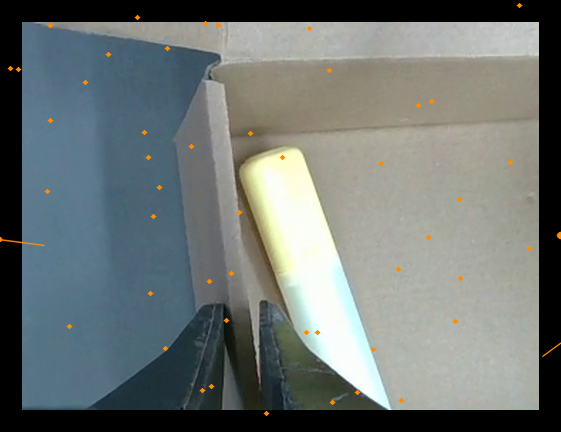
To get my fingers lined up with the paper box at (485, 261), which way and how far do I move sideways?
right 9.9 cm

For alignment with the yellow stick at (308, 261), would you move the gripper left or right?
right

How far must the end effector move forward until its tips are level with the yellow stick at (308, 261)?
3.8 cm

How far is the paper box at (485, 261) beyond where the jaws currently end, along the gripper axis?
5.8 cm

